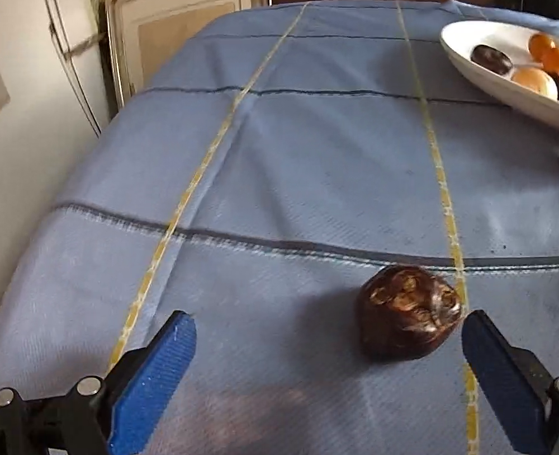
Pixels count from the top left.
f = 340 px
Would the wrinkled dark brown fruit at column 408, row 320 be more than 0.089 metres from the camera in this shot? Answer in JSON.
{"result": true}
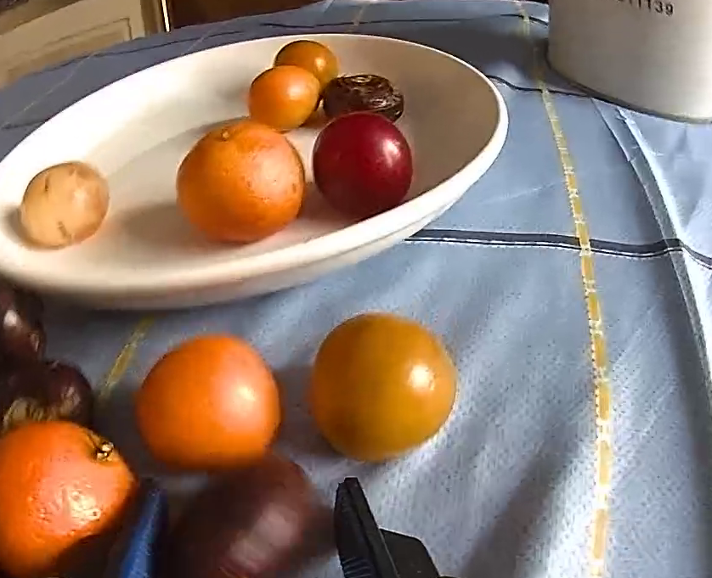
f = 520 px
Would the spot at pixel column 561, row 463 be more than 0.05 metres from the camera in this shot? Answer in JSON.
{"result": true}
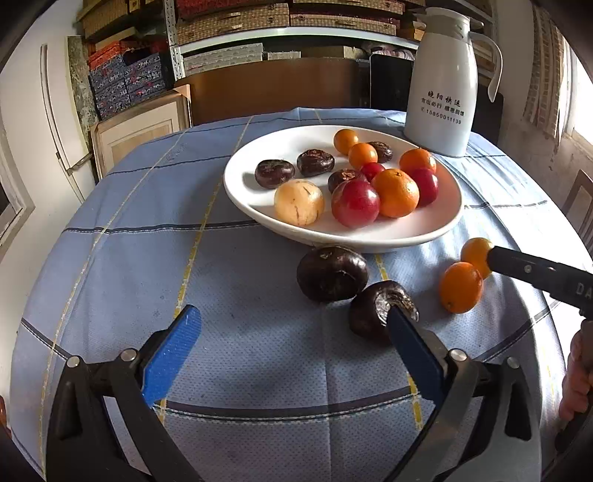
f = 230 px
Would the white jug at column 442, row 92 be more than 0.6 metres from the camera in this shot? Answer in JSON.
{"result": false}
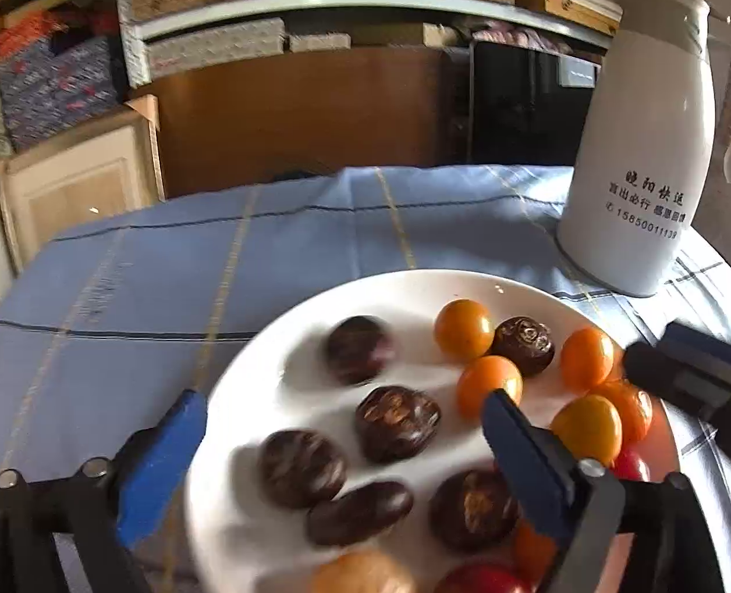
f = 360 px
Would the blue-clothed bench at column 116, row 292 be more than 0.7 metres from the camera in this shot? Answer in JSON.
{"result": false}
